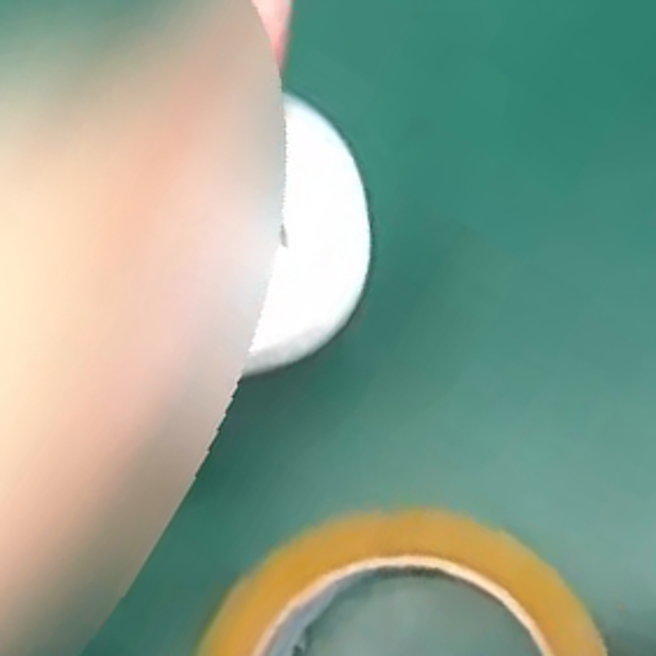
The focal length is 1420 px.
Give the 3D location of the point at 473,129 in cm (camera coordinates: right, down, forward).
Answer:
(4.8, -6.5, 46.1)

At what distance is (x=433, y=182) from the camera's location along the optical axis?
0.46 meters

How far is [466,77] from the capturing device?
0.46 m

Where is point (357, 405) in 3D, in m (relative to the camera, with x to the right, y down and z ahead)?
(0.010, 0.026, 0.472)

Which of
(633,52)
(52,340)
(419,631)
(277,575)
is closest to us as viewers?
(52,340)

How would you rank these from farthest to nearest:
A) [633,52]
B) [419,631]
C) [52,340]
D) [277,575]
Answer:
[633,52], [419,631], [277,575], [52,340]

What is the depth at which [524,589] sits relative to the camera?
354 millimetres

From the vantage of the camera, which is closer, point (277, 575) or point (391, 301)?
point (277, 575)

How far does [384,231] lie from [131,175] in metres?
0.20

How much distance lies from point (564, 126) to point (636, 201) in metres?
0.03

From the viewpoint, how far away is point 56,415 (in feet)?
0.88

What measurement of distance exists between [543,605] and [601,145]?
166 mm

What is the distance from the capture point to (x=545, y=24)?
45.0 centimetres

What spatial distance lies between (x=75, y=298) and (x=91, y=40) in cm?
4.9

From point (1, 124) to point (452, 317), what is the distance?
224 millimetres

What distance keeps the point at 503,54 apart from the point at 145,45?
20.8 cm

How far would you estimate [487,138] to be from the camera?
460mm

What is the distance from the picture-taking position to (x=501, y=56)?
1.490 feet

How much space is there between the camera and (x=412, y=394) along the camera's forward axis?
469 millimetres

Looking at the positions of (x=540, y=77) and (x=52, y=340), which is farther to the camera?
(x=540, y=77)

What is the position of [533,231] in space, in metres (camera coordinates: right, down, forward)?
(0.068, -0.032, 0.462)

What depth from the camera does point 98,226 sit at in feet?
0.89
